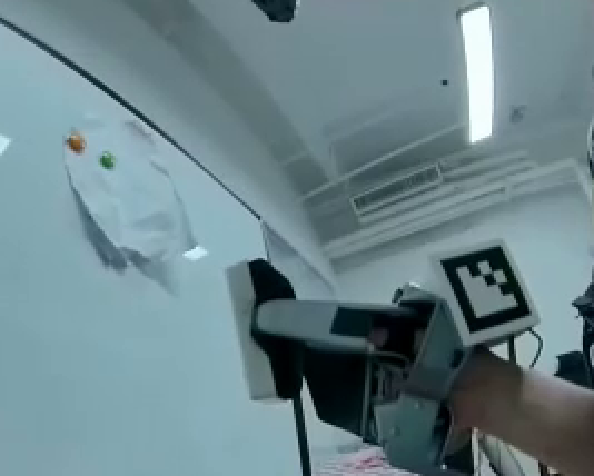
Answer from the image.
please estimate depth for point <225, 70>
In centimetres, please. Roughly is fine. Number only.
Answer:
308
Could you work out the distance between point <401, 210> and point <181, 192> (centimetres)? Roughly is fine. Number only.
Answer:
388
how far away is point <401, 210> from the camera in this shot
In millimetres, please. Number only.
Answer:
4290
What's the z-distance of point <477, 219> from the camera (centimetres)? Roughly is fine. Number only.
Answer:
420
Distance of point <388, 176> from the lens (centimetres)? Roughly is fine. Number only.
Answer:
458
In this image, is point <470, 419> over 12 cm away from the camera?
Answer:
Yes
